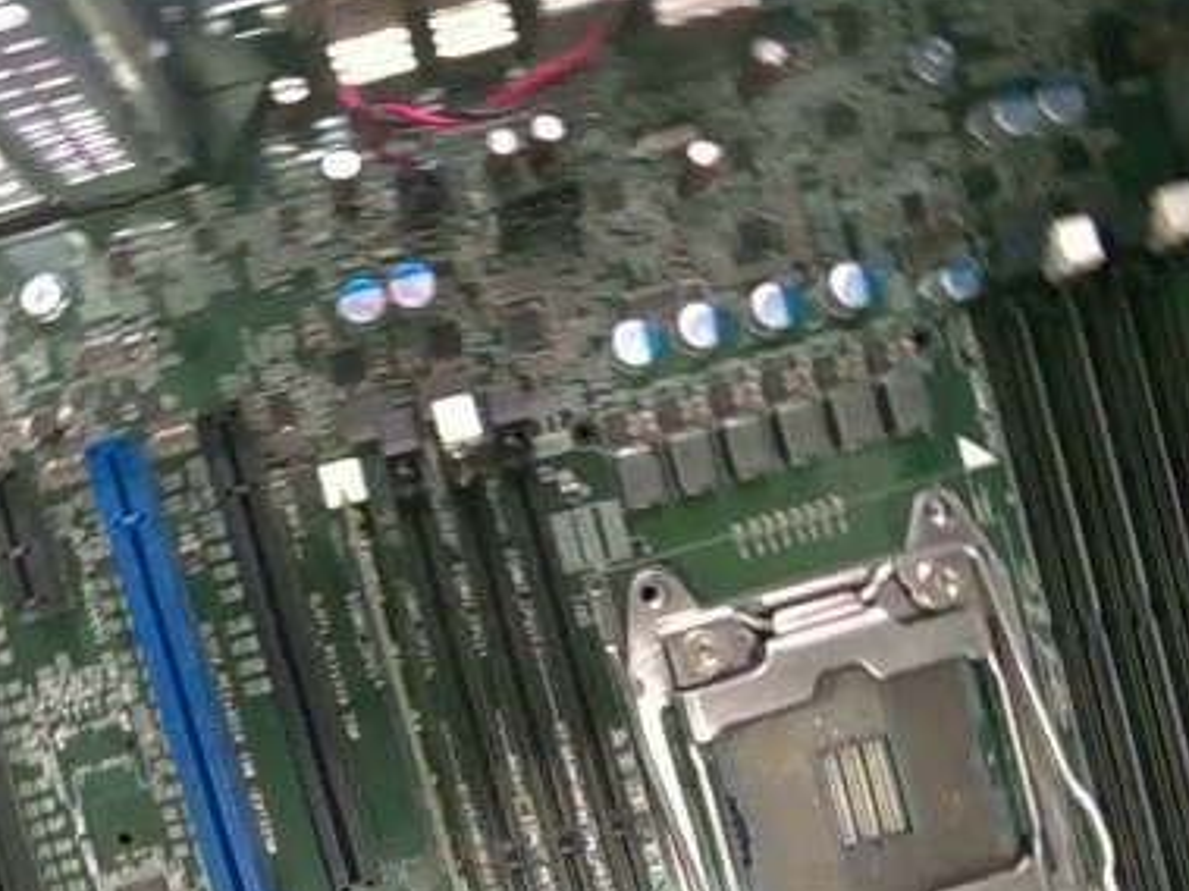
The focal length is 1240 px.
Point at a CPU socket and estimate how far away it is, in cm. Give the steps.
Position in the image: (873, 798)
Edges: (671, 844), (1051, 725)
Span in pixels = sqrt((1051 - 671)^2 + (844 - 725)^2) = 398 px
Physical span ≈ 7.9 cm
Distance from the camera = focal length * physical span / span in pixels = 1240 * 7.9 / 398 = 24.6 cm
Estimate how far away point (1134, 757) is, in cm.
24.0
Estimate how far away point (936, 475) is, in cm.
23.6
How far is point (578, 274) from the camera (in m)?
0.232
